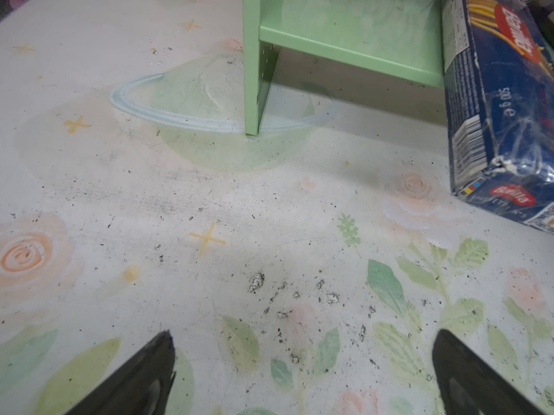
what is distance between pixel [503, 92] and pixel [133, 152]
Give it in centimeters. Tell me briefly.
The actual distance between pixel [503, 92] and pixel [133, 152] is close to 31.6 cm.

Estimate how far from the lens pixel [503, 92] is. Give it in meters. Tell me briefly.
The distance between the lens and pixel [503, 92] is 0.140 m.

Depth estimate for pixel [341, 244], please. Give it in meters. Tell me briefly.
The camera sees pixel [341, 244] at a depth of 0.254 m.

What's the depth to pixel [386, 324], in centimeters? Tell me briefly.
Along the camera's viewing axis, pixel [386, 324] is 22.2 cm out.

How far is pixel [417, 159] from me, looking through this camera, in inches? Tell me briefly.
From the viewpoint of this photo, pixel [417, 159] is 12.4 in away.

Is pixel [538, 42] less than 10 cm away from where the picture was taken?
No

